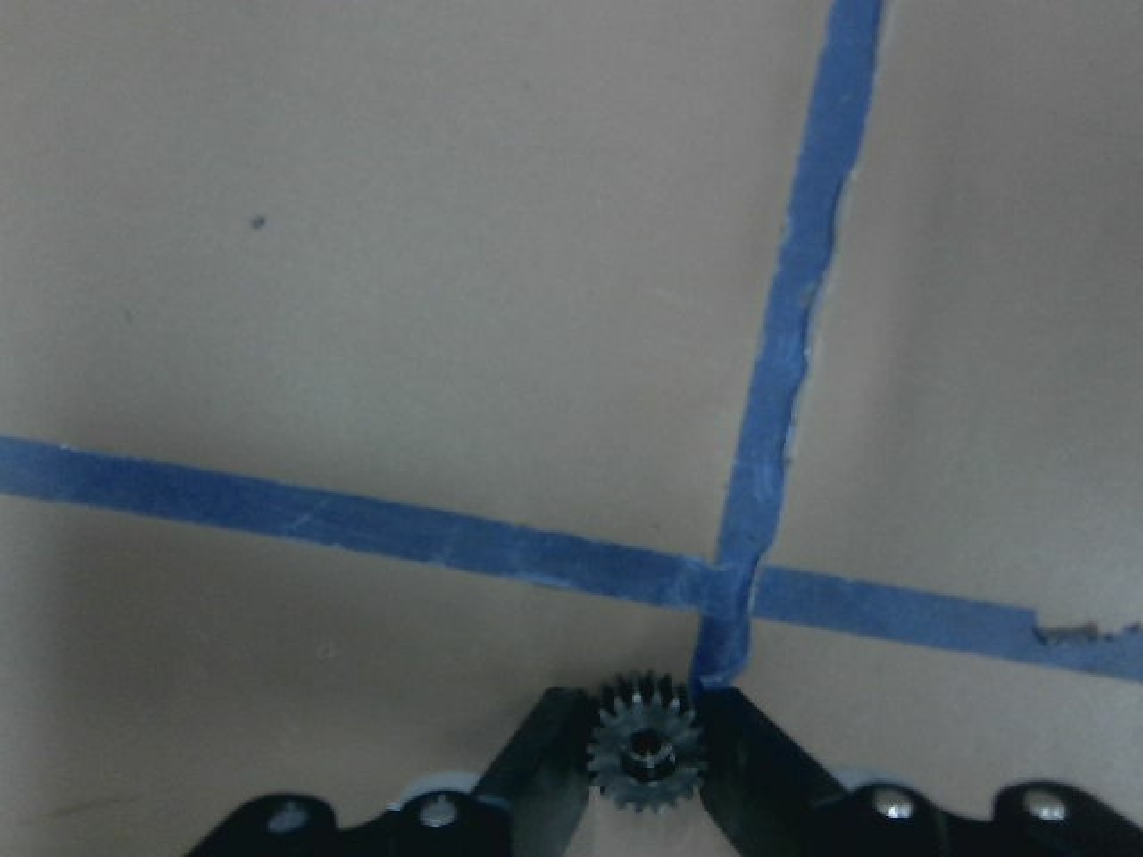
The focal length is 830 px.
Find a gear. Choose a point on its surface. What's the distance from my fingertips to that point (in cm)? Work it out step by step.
Where the fingertips would meet: at (640, 728), depth ≈ 16.0 cm
Gear: at (645, 750), depth ≈ 12.9 cm
Ahead = object depth - fingertip depth = 12.9 - 16.0 = -3.1 cm
Right of the fingertips ≈ -0.2 cm
Down from the fingertips ≈ -0.8 cm
Total distance = √(ahead² + right² + down²) = √((-3.1)² + (-0.2)² + (-0.8)²) = 3.2 cm
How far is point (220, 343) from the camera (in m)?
0.143
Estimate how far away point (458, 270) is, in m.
0.142
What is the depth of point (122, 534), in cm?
14.7
